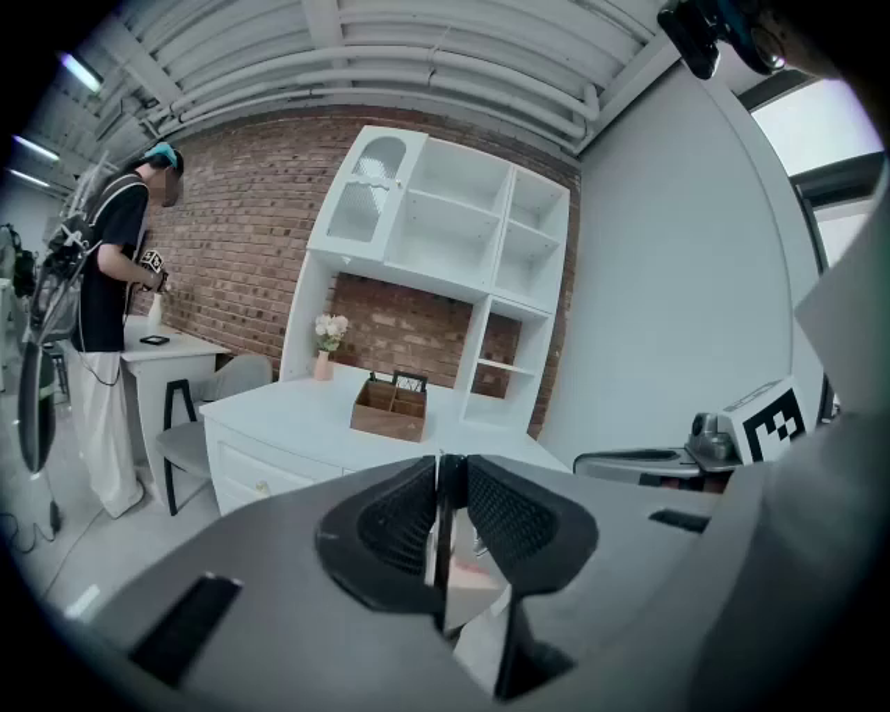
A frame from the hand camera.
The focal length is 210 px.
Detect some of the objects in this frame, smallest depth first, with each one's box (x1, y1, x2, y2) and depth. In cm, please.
white desk: [200, 364, 567, 515]; 37.0 cm
brown wooden box: [350, 381, 427, 442]; 62.8 cm
pink flower vase: [314, 350, 332, 381]; 83.6 cm

